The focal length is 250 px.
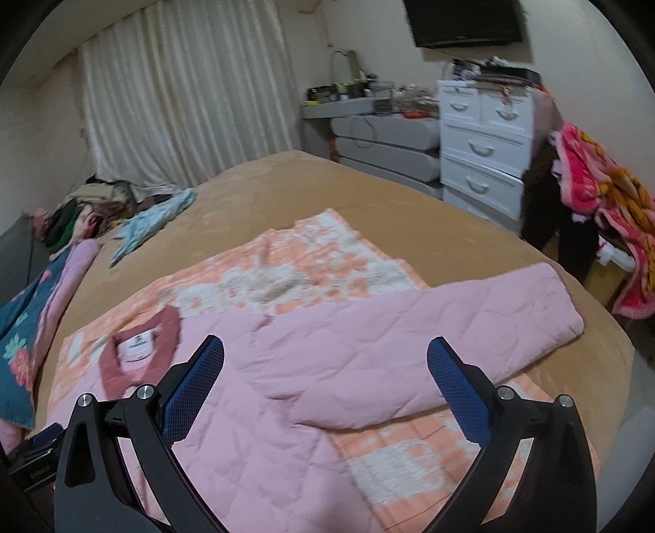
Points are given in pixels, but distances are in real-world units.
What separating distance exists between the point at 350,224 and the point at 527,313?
41.7 centimetres

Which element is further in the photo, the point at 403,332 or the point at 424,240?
the point at 424,240

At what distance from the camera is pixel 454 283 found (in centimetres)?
34.0

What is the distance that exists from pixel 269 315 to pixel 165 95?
2.563 meters

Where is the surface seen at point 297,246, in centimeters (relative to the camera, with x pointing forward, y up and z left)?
(53.9, 4.9, 6.0)

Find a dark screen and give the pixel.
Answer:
(462,18)

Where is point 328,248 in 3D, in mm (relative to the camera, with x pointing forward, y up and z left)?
(509, 42, -7)

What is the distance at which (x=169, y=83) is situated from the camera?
1560 mm

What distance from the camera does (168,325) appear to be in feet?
1.249

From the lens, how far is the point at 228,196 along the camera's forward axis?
995 mm

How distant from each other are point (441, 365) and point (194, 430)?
0.984ft

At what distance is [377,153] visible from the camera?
158.1cm

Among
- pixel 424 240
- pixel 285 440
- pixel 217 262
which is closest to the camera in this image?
pixel 285 440

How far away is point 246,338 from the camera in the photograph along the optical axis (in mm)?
332

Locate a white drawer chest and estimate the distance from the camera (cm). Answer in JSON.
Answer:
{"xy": [483, 151], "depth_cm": 90.1}

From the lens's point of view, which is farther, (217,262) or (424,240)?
(217,262)

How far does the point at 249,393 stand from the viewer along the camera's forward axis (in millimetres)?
253

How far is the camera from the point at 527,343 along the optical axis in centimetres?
22.5

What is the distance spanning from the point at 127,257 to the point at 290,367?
928 mm
